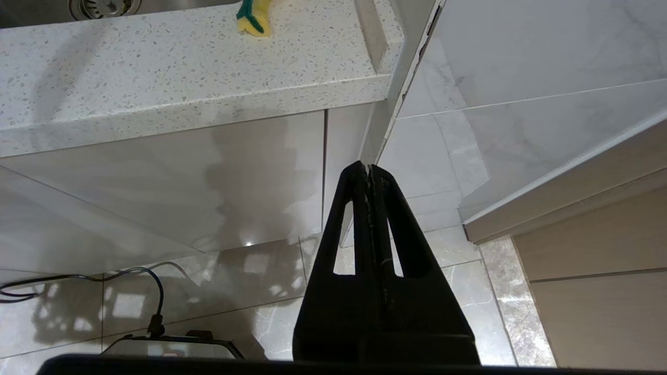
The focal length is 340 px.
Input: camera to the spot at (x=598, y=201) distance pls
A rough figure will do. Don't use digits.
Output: twenty-four inches
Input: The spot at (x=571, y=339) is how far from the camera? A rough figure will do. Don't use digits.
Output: thirty-two inches
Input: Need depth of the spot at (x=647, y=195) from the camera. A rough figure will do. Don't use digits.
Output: twenty-two inches
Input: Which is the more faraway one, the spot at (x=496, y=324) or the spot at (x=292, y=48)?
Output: the spot at (x=496, y=324)
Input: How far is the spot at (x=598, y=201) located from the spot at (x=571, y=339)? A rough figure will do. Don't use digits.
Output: seventeen inches
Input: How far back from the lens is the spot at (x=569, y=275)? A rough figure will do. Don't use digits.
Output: thirty inches
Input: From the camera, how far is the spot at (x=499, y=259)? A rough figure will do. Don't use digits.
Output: forty inches
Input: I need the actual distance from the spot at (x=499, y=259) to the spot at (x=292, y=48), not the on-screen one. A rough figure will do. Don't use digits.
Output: thirty-seven inches
